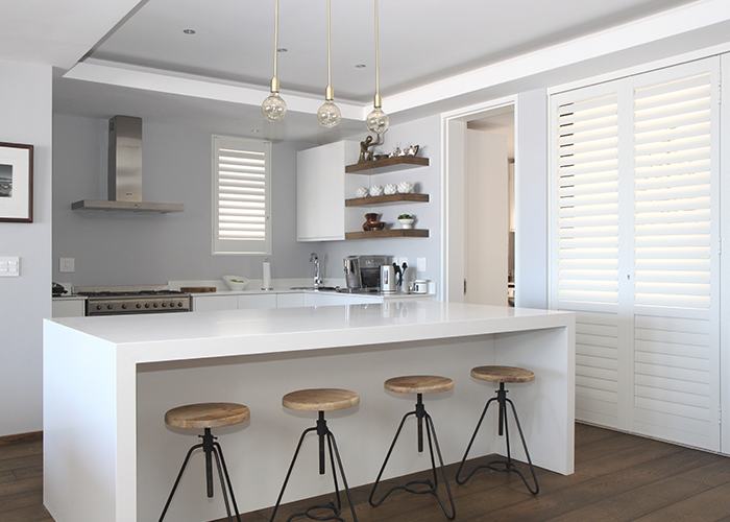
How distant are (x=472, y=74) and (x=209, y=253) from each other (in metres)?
2.98

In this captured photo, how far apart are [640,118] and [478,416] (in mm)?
2136

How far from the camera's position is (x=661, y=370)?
3857mm

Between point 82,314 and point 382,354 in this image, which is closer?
point 382,354

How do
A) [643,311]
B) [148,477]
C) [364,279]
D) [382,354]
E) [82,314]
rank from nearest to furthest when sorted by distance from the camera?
[148,477]
[382,354]
[643,311]
[82,314]
[364,279]

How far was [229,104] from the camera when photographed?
16.0 ft

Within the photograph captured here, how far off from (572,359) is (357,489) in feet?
4.29

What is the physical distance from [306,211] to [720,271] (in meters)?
3.86

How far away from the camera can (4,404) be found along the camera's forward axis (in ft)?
12.7

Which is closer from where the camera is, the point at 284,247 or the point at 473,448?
the point at 473,448

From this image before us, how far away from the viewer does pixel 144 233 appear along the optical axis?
5582mm

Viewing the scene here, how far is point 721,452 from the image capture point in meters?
3.58

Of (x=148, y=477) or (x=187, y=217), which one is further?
(x=187, y=217)

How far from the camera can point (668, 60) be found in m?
3.78

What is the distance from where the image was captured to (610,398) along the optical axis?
4.13 meters

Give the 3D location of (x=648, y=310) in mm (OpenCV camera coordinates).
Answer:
(1784, 312, 3912)

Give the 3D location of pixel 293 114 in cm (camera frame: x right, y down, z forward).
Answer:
(-60, -123, 519)

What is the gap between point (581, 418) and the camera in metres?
4.32

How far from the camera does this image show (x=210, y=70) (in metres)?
4.64

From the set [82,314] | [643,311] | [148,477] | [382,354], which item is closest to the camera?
[148,477]

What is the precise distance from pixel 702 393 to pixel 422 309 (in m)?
1.78

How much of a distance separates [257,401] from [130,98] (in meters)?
2.92

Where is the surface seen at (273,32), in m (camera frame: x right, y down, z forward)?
(-0.57, -1.42, 3.86)
